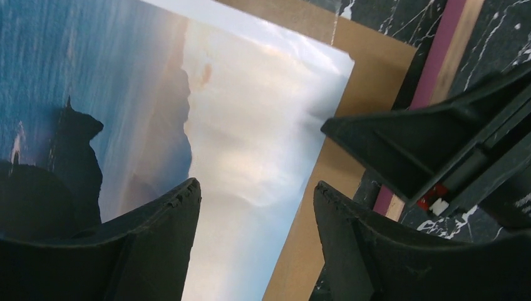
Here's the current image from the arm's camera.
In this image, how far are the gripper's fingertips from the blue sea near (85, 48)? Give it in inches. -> 6.2in.
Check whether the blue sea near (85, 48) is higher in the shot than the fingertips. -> Yes.
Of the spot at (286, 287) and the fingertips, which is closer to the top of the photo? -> The fingertips.
